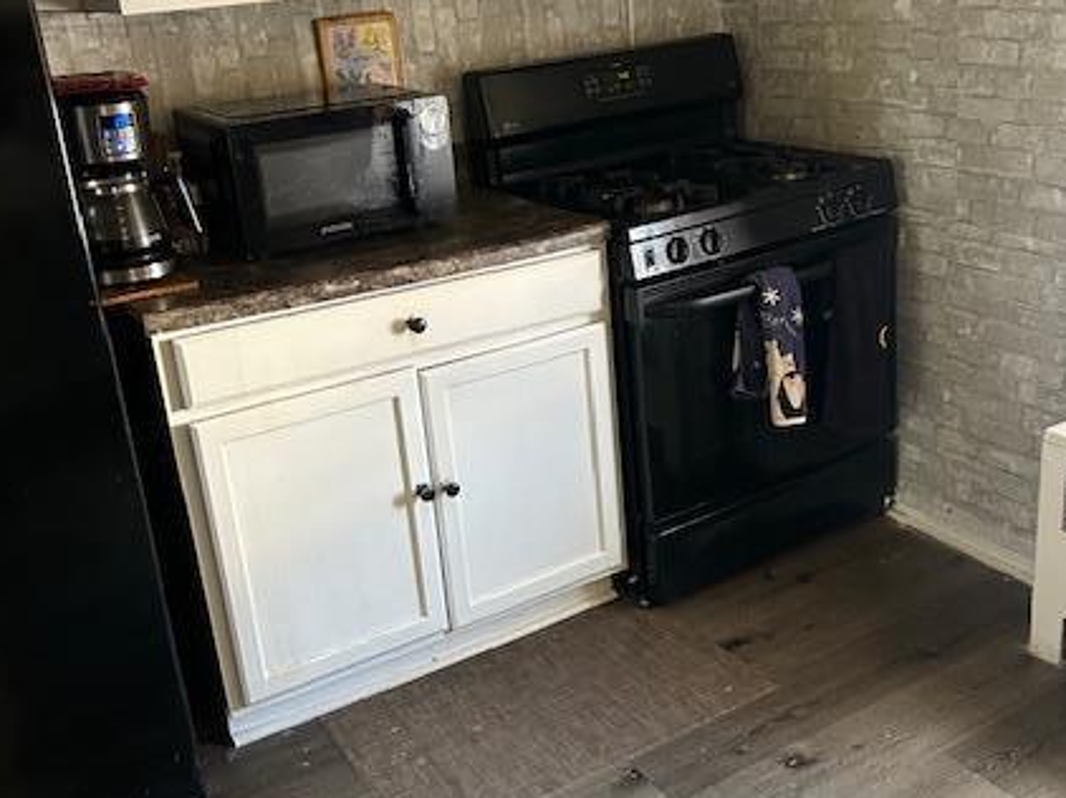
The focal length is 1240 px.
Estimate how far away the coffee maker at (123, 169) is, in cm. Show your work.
Endpoints: (104, 72), (152, 283)
Real size ~ 38.4 cm
Size in pixels = sqrt((152 - 104)**2 + (283 - 72)**2) = 216 px
Depth = focal length * real size / size in pixels = 1240 * 38.4 / 216 = 220.4 cm
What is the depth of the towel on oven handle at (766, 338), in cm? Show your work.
Endpoints: (769, 269), (776, 429)
Real size ~ 35.4 cm
Size in pixels = sqrt((776 - 769)**2 + (429 - 269)**2) = 160 px
Depth = focal length * real size / size in pixels = 1240 * 35.4 / 160 = 274.4 cm
